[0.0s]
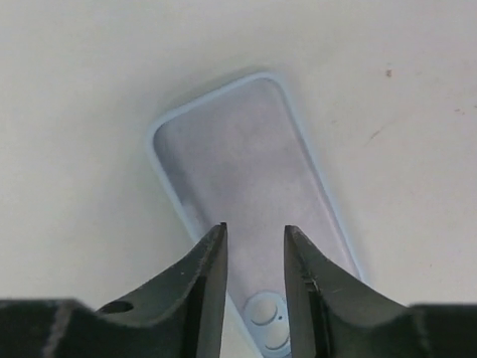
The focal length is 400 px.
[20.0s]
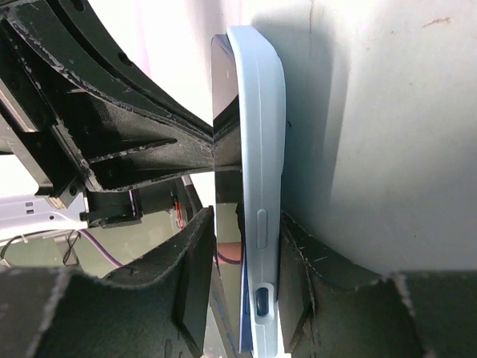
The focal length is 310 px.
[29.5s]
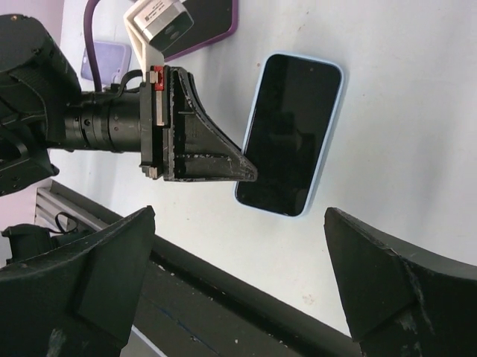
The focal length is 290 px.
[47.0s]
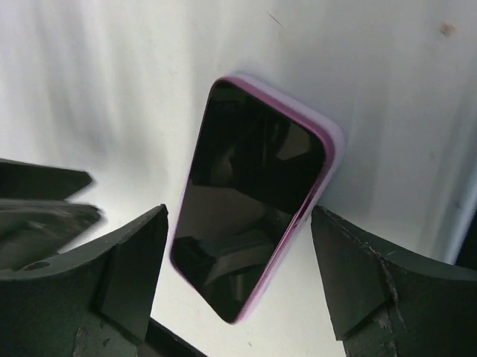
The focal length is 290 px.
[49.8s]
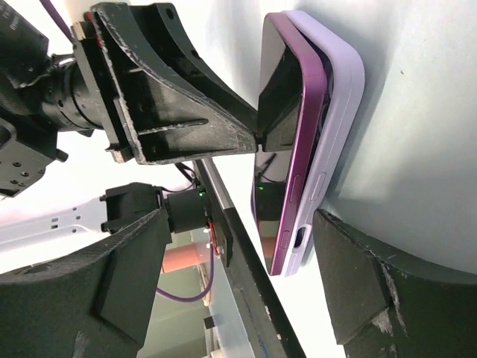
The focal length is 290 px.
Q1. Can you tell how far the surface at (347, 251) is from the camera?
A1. 10.0 cm

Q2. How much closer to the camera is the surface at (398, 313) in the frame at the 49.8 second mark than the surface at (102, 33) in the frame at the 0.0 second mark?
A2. 11.5 cm

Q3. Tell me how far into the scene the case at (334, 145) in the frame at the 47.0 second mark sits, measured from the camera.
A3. 12.8 cm

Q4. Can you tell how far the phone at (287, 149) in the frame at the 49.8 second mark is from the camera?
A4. 12.8 cm

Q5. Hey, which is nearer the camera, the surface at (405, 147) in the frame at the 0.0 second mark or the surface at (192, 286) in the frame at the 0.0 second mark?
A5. The surface at (192, 286) in the frame at the 0.0 second mark

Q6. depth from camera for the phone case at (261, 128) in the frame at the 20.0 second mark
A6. 9.8 cm

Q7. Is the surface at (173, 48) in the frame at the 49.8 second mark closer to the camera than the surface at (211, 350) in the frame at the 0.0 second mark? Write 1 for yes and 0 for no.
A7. 0

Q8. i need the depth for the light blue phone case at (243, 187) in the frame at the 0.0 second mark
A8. 20.4 cm

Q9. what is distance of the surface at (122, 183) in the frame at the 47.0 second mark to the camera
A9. 24.4 cm

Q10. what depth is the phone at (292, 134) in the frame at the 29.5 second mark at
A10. 28.7 cm

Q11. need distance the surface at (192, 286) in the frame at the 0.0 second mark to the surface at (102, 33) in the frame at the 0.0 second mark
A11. 13.9 cm

